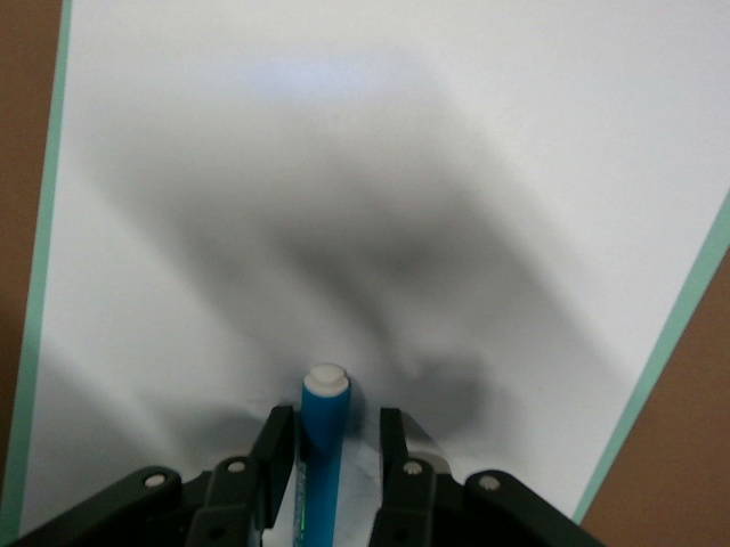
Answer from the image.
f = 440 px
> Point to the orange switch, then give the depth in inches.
This photo doesn't show any orange switch.
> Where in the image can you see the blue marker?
(x=322, y=438)
